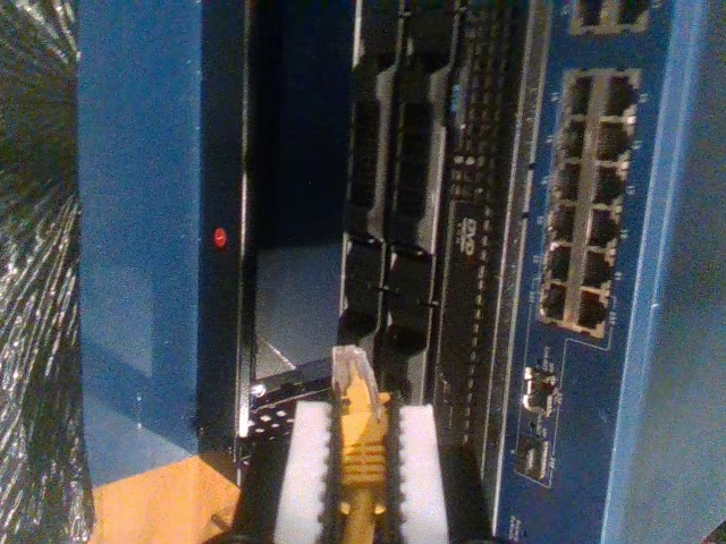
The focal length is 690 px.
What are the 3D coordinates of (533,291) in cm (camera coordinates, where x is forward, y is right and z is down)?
(25.0, 5.9, 0.8)

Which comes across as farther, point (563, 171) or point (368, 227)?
point (368, 227)

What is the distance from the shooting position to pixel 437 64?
9.96 inches

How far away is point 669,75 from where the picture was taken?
20.9cm

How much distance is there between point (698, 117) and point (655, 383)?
92 millimetres

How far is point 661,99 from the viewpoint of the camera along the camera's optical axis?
21.1cm

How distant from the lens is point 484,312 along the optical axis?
0.25m

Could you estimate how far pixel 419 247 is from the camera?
0.886 ft

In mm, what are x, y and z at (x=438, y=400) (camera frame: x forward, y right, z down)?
(275, 27, 52)

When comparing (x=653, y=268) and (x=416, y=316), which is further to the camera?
(x=416, y=316)

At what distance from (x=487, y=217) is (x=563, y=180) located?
0.03 meters

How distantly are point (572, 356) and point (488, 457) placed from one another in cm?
5.7

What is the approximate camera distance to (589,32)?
0.22 m

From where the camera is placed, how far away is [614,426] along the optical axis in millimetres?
235

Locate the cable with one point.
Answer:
(361, 436)

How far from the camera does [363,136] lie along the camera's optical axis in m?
0.28

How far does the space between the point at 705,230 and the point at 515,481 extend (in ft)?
0.38

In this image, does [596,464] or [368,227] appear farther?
[368,227]
